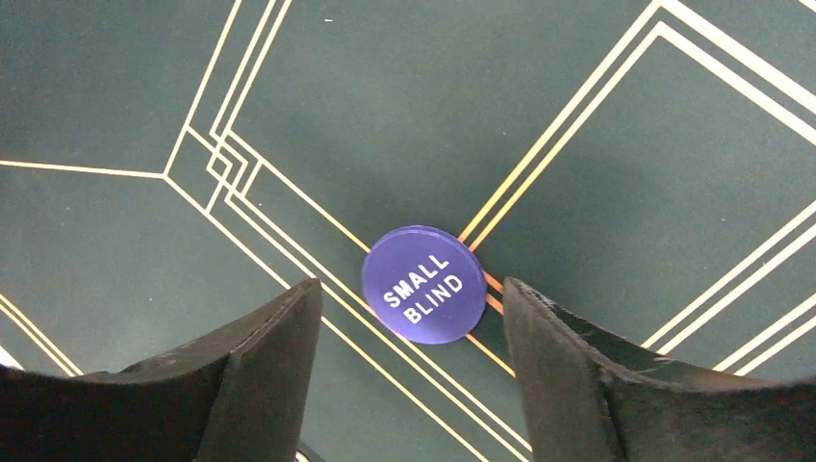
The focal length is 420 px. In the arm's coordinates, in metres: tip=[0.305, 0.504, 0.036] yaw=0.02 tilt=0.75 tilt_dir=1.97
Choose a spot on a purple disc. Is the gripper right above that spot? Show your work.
Purple disc: pixel (423, 274)
Spot straight below the gripper: (420, 301)
Gap right in the picture ≈ 0.001 m
Gap up in the picture ≈ 0.010 m
Picture right, in the arm's axes = (cos(yaw), sin(yaw)) = (cos(0.02), sin(0.02)) = (1.000, 0.020)
Picture up, in the arm's axes = (-sin(yaw), cos(yaw)) = (-0.020, 1.000)
Move = gap right × picture right + gap up × picture up = 0.001 × (1.000, 0.020) + 0.010 × (-0.020, 1.000) = (0.001, 0.010) m
Goal = tip + move = (0.305, 0.504) + (0.001, 0.010) = (0.306, 0.514) m
Distance to move = √(0.001² + 0.010²) = 0.010 m
Lined up (within 0.02 m)? 0.010 < 0.02, so yes
